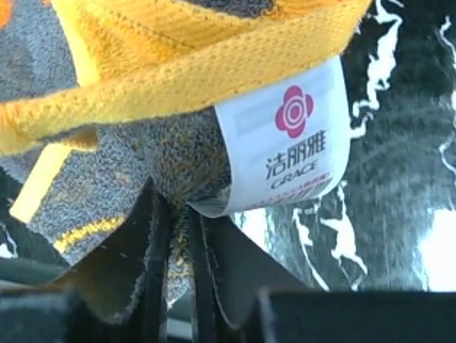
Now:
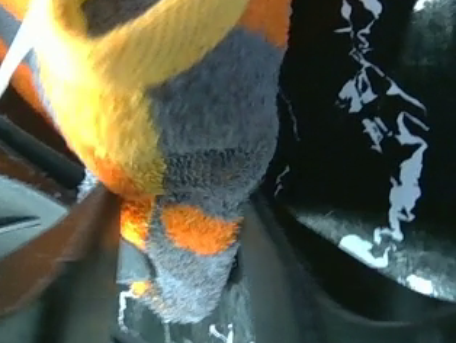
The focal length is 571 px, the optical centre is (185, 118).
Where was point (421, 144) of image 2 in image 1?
[397, 20]
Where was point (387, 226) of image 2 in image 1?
[365, 98]
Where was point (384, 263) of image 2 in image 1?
[362, 132]
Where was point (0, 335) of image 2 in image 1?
on the gripper
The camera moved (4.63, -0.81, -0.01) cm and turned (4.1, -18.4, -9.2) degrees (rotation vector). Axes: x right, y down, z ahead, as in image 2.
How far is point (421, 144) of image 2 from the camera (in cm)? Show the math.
Same point in image 1: (397, 20)
Lens distortion: small
Without the rotation = (397, 20) rotated by (-4.1, 18.4, 9.2) degrees = (653, 105)
Shift in x = 653 - 421 = 232 px
Pixels from centre = 653 - 185 = 468 px
Depth = (focal length * move right - pixels from centre * move ahead) / shift = (571 * 4.63 - 468 * (-0.01)) / 232 = (2643.73 - (-4.68)) / 232 = 2648.41 / 232 = 11.4 cm
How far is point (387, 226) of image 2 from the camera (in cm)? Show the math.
Same point in image 1: (365, 98)
Lens distortion: small
Without the rotation = (365, 98) rotated by (-4.1, 18.4, 9.2) degrees = (596, 190)
Shift in x = 596 - 387 = 209 px
Pixels from centre = 596 - 185 = 411 px
Depth = (focal length * move right - pixels from centre * move ahead) / shift = (571 * 4.63 - 411 * (-0.01)) / 209 = (2643.73 - (-4.11)) / 209 = 2647.84 / 209 = 12.7 cm
